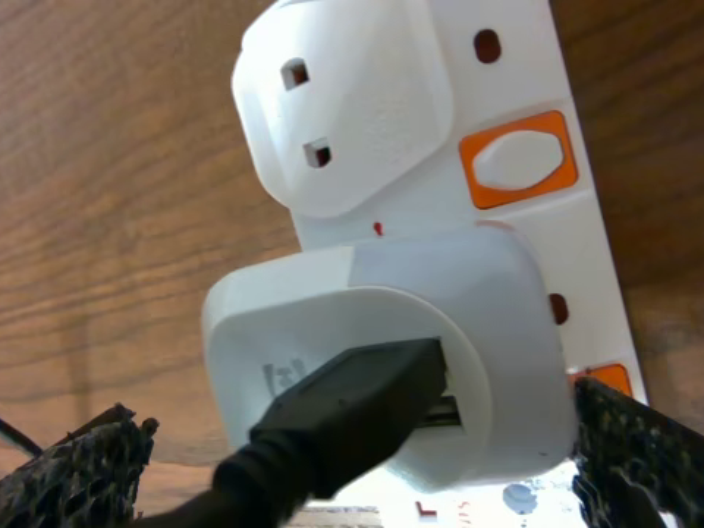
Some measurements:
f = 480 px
<question>If I'm looking through this camera, how far away is the adapter @ [515, 345]?</question>
<answer>7.1 centimetres</answer>
<question>Depth estimate for the spot at pixel [445, 430], please.</question>
<answer>7.5 centimetres</answer>
<question>For this image, is the camera closer to the spot at pixel [145, 412] or not, when compared with the spot at pixel [508, 373]? True or false?</question>
<answer>false</answer>
<question>I want to know how far the spot at pixel [50, 57] is from the camera.</question>
<answer>16.7 centimetres</answer>
<question>What's the distance to the spot at pixel [577, 474] from the camera position?</question>
<answer>8.7 centimetres</answer>
<question>Can you estimate how far the adapter @ [515, 345] is from the spot at pixel [445, 430]?</question>
<answer>1.8 centimetres</answer>
<question>How far does the spot at pixel [543, 348] lie from the point of view of this shot?</question>
<answer>7.1 centimetres</answer>
